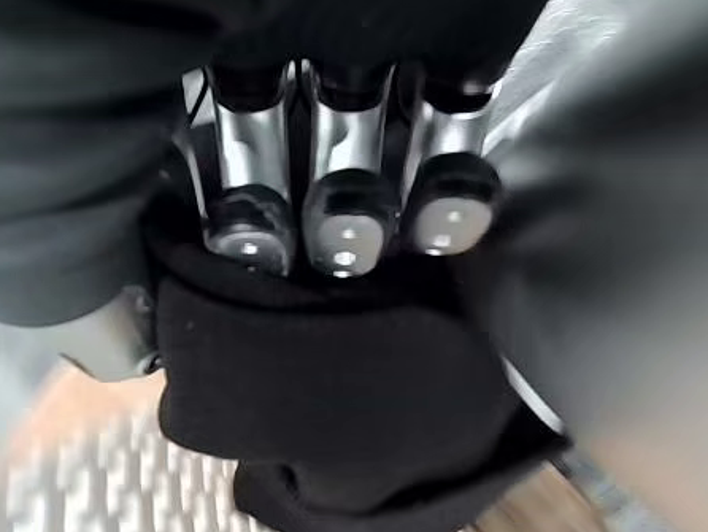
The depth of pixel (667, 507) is 76 mm.
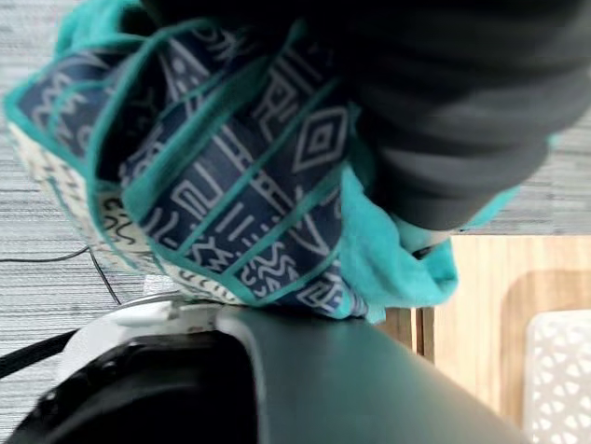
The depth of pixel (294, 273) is 67 mm.
